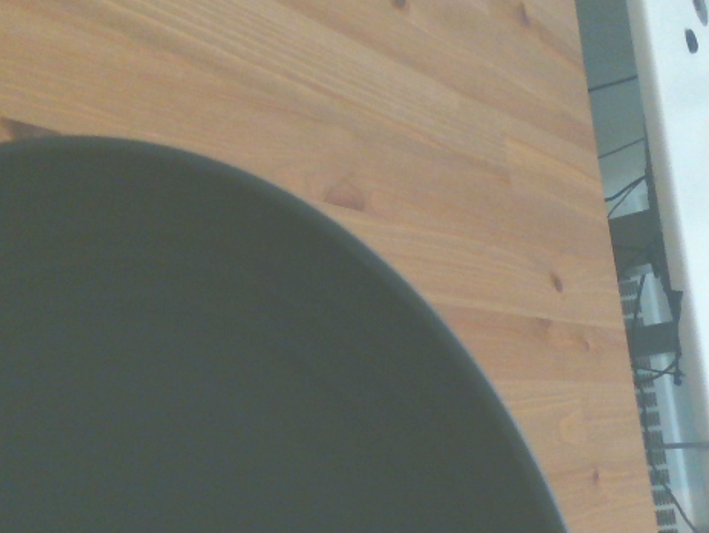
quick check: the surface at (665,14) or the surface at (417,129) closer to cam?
The surface at (417,129) is closer.
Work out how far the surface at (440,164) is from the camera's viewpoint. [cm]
Approximately 59.8 centimeters.
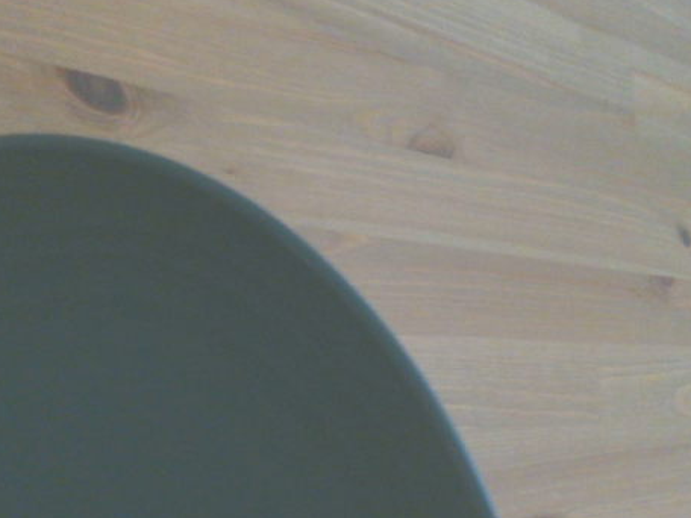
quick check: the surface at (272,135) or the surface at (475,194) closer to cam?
The surface at (272,135) is closer.
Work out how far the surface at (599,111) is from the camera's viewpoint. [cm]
Approximately 58.9 centimeters.
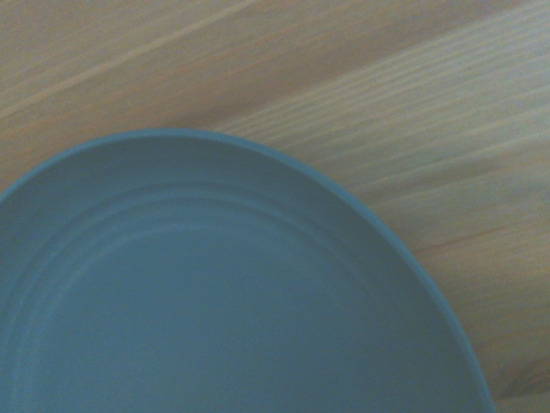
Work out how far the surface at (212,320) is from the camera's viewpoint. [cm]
Approximately 17.5 centimeters.
